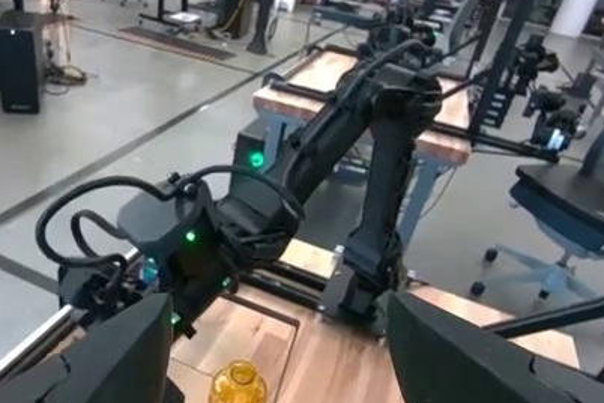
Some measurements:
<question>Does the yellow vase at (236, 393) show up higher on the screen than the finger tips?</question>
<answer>No</answer>
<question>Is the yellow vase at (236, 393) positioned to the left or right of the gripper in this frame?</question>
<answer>Left</answer>
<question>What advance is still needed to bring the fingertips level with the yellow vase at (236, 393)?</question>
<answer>About 0.318 meters</answer>
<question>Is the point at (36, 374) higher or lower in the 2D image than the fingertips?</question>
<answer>Lower</answer>
